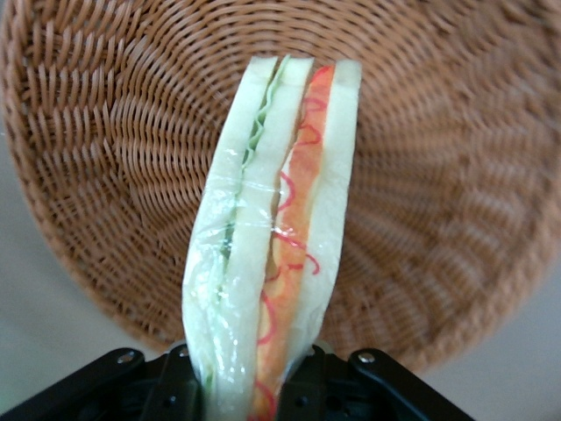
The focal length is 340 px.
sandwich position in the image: 273,237
